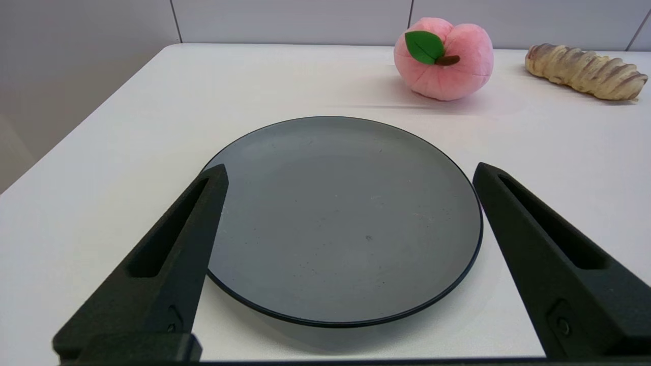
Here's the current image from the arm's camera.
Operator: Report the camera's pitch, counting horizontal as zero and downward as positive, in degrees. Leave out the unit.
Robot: 40
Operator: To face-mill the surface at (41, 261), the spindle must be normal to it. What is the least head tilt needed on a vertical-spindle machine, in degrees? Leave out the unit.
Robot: 0
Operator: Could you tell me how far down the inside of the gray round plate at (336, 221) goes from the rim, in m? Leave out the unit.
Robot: 0.015
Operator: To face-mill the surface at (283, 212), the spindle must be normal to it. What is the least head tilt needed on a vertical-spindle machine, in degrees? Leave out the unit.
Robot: 2
